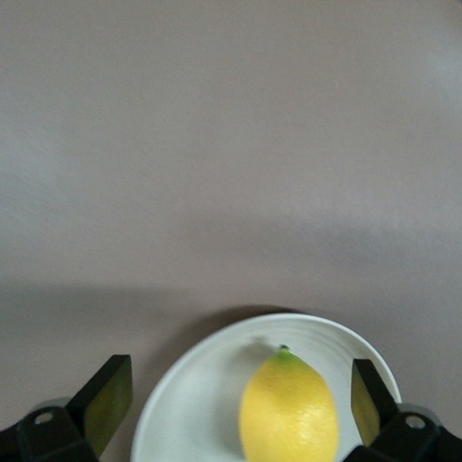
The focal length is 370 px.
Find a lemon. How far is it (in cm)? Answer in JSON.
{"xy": [287, 411], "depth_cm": 22.7}
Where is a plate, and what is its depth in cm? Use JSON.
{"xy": [189, 423], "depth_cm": 26.3}
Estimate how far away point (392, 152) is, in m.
0.295
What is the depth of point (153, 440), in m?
0.250
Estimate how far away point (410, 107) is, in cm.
29.6
